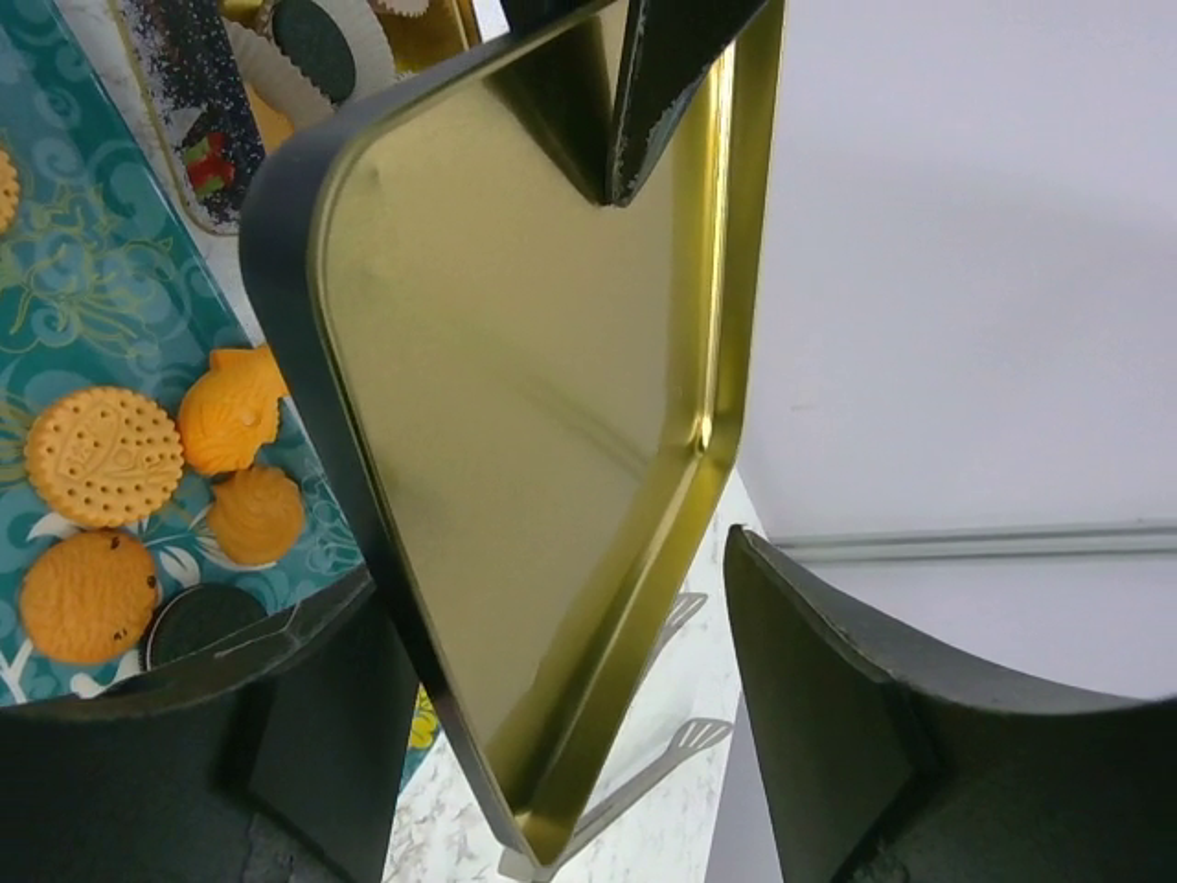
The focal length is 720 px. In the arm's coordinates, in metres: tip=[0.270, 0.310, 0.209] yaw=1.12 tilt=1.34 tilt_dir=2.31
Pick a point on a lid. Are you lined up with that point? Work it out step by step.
Lid: pixel (512, 357)
Going straight down, the gripper lands at: (523, 548)
Offset right in the image ≈ -0.026 m
Offset up in the image ≈ 0.032 m
Image right, in the arm's axes = (cos(yaw), sin(yaw)) = (cos(1.12), sin(1.12)) = (0.436, 0.900)
Image up, in the arm's axes = (-sin(yaw), cos(yaw)) = (-0.900, 0.436)
Move = offset right × image right + offset up × image up = -0.026 × (0.436, 0.900) + 0.032 × (-0.900, 0.436) = (-0.040, -0.009) m
Target = tip + move = (0.270, 0.310) + (-0.040, -0.009) = (0.230, 0.301) m
Length of the move = √((-0.040)² + (-0.009)²) = 0.041 m
Lined up (within 0.02 m)? 0.041 ≥ 0.02, so no
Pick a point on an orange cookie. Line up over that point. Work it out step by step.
Orange cookie: pixel (103, 455)
Going straight down, the gripper lands at: (523, 548)
Offset right in the image ≈ -0.016 m
Offset up in the image ≈ 0.041 m
Image right, in the arm's axes = (cos(yaw), sin(yaw)) = (cos(1.12), sin(1.12)) = (0.436, 0.900)
Image up, in the arm's axes = (-sin(yaw), cos(yaw)) = (-0.900, 0.436)
Move = offset right × image right + offset up × image up = -0.016 × (0.436, 0.900) + 0.041 × (-0.900, 0.436) = (-0.044, 0.003) m
Target = tip + move = (0.270, 0.310) + (-0.044, 0.003) = (0.226, 0.313) m
Length of the move = √((-0.044)² + 0.003²) = 0.044 m
Already lined up (within 0.02 m)? 0.044 ≥ 0.02, so no
